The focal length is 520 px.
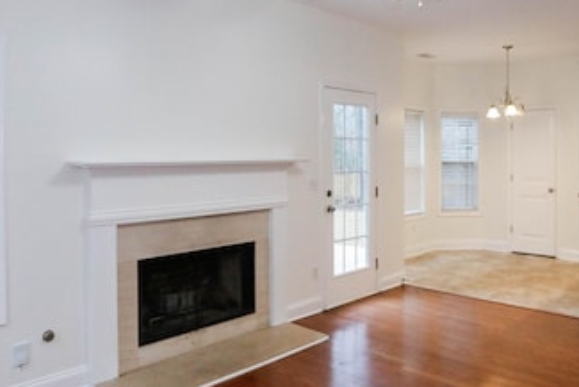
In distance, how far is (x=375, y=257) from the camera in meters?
5.50

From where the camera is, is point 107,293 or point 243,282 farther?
point 243,282

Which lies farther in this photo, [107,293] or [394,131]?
[394,131]

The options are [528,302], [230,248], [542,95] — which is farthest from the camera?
[542,95]

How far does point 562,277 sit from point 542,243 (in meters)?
1.19

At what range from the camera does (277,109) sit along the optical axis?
4441 millimetres

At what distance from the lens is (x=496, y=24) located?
497 centimetres

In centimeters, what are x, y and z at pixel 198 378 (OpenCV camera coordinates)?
(-58, 118, 353)

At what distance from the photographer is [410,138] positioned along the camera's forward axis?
728 cm

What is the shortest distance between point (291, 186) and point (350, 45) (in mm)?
1556

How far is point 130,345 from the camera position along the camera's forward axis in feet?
11.9

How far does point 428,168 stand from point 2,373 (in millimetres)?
5853

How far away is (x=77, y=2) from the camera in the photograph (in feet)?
10.5

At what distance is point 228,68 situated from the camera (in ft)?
13.3

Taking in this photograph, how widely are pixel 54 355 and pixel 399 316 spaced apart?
2.88 m

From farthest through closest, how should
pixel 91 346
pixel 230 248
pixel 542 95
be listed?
pixel 542 95
pixel 230 248
pixel 91 346

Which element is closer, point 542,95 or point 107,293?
point 107,293

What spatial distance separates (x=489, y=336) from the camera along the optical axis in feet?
14.1

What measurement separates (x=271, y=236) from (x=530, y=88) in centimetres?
481

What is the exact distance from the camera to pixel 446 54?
21.9ft

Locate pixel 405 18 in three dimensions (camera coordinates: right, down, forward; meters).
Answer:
(1.12, -1.70, 4.85)

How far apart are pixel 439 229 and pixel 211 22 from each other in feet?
16.5

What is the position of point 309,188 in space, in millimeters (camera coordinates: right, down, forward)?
(184, -65, 4753)
